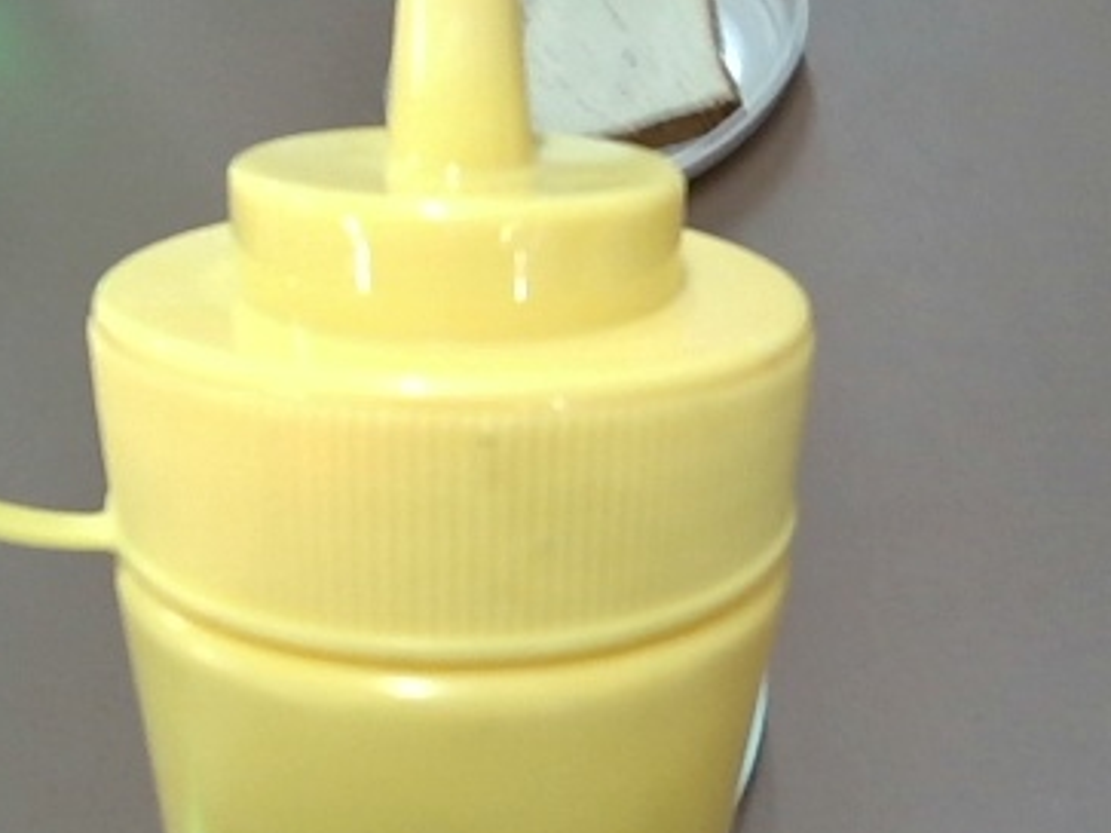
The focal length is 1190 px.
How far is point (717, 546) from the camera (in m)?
0.09
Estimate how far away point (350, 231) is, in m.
0.07
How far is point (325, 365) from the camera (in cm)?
7.6
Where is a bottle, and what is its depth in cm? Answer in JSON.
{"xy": [448, 418], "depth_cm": 7.5}
